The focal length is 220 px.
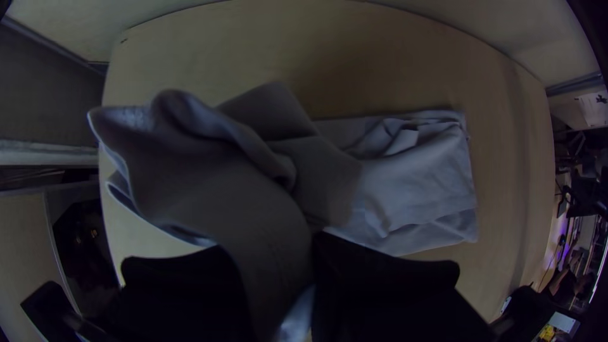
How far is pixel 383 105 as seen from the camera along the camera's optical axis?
0.275m

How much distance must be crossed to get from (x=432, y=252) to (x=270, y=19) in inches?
17.13

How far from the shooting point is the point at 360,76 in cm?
27.2

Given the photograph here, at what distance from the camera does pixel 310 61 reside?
268 millimetres

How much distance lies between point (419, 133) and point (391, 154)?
0.203 feet

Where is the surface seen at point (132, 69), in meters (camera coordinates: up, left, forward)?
(0.169, 0.256, 0.255)

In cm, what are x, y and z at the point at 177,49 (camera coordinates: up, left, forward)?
(18.7, 16.9, 25.8)

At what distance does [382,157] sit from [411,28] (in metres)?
0.263

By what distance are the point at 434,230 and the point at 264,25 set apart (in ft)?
1.298

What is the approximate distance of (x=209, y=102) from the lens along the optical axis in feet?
0.861

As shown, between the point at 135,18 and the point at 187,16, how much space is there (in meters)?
0.122

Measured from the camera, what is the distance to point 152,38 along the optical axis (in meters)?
0.255

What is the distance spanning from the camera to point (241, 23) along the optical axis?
26.1 cm

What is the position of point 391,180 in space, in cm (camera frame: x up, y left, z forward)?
(-1.0, -13.2, 26.5)

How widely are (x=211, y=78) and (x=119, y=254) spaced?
0.316m

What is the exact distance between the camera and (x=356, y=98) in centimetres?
27.2

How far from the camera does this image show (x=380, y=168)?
26.2 centimetres

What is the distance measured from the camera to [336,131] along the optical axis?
26.8 centimetres
